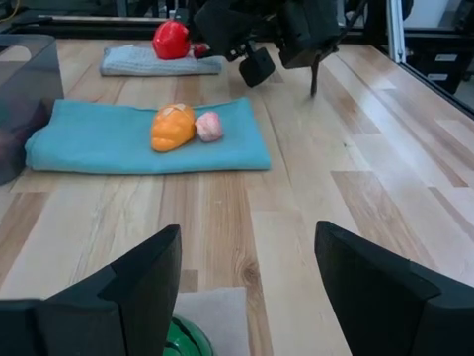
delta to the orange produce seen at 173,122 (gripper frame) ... Left 6 centimetres, up 0 centimetres, forward 23 centimetres.
